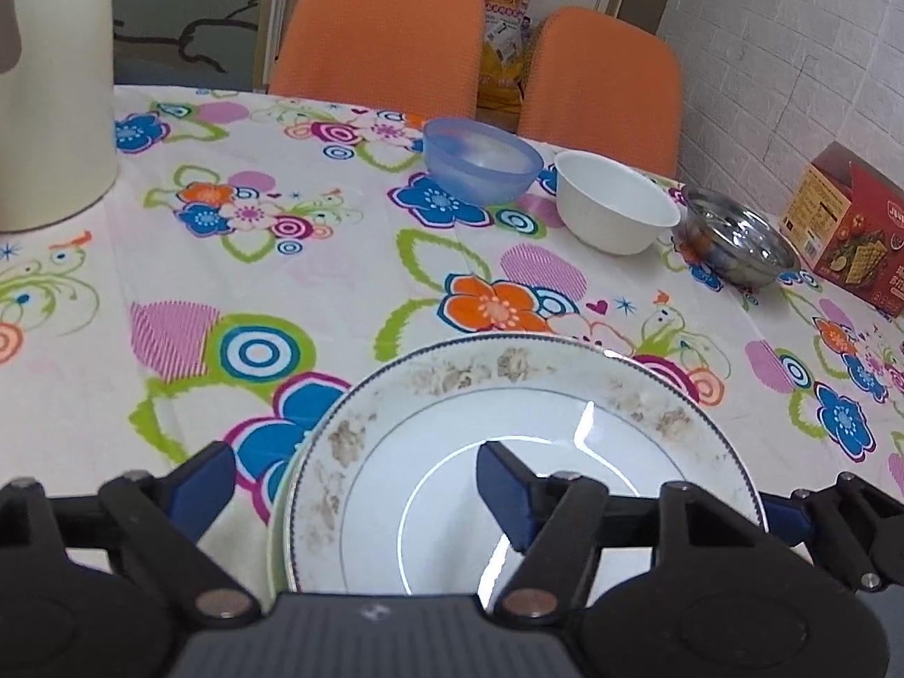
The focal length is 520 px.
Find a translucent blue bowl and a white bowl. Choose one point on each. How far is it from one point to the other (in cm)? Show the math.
Translucent blue bowl: pixel (474, 175), depth ≈ 36.8 cm
White bowl: pixel (622, 194), depth ≈ 43.1 cm
Difference across the image ≈ 15.2 cm
Depth difference = 43.1 - 36.8 = 6.3 cm
Total distance = √(difference across the image² + depth difference²) = √(15.2² + 6.3²) = 16.5 cm
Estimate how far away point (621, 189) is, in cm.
43.0
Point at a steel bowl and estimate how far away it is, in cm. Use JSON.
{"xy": [715, 244], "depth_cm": 40.1}
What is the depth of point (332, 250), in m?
0.328
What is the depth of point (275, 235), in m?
0.330
